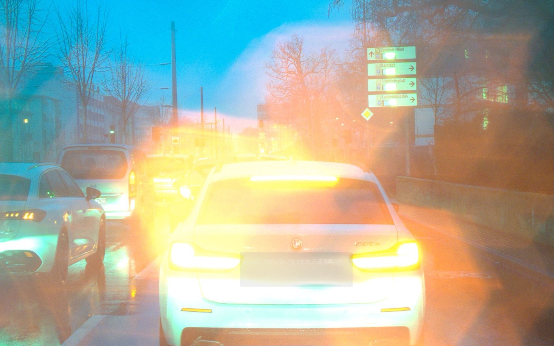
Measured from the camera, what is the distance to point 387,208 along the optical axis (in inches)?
244

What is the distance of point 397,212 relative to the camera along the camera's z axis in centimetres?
616

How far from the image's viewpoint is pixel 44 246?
1059 centimetres

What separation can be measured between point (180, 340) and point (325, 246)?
1.06 metres

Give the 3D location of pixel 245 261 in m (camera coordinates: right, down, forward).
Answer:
(-0.18, 0.57, 6.13)

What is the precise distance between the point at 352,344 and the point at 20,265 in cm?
551

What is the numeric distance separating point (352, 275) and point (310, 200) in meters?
0.53

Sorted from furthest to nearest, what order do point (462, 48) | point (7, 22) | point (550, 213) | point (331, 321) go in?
point (462, 48) > point (7, 22) > point (550, 213) > point (331, 321)

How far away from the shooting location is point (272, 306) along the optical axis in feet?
20.1

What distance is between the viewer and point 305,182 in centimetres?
637

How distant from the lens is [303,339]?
6067mm

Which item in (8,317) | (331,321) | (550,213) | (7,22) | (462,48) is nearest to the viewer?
(331,321)

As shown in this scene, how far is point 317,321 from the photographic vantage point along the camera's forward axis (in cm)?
604

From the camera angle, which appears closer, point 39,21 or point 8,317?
point 8,317

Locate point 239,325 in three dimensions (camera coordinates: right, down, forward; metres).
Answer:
(-0.22, 0.95, 6.05)

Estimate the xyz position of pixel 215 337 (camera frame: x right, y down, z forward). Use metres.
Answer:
(-0.37, 1.03, 6.07)

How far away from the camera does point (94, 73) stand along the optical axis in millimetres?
34287

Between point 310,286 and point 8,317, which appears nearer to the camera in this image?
point 310,286

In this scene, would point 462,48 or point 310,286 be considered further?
point 462,48

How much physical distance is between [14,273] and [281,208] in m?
5.31

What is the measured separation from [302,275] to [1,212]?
17.6 feet

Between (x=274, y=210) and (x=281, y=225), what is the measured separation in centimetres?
10

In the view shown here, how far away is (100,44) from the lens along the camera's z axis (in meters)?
34.5
